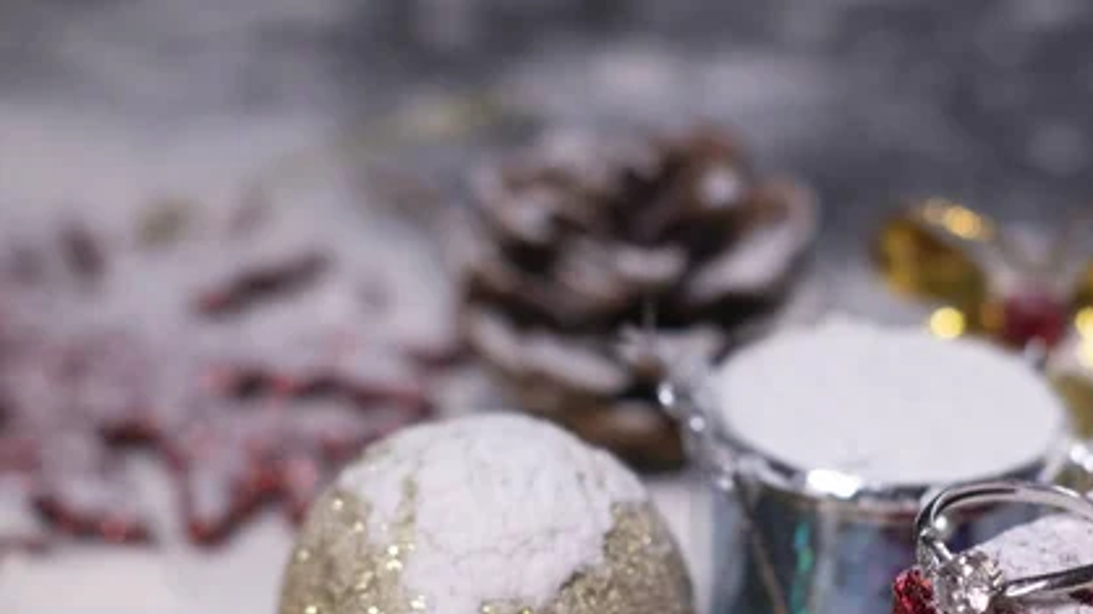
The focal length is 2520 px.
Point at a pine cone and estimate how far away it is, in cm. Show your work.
Location: (623, 275)
Opposite edges: (477, 351), (798, 184)
Size in the image = sqrt((798 - 477)**2 + (351 - 184)**2) = 362 px
Real size ~ 4.5 cm
Depth = focal length * real size / size in the image = 2520 * 4.5 / 362 = 31.3 cm
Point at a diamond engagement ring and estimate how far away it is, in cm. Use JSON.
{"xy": [984, 576], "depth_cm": 22.0}
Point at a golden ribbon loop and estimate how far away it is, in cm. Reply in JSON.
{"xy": [989, 254], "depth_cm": 34.1}
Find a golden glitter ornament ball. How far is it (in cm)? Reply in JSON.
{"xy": [477, 604], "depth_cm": 23.6}
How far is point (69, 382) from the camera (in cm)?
31.3
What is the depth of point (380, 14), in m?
0.414
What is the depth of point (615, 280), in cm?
30.4
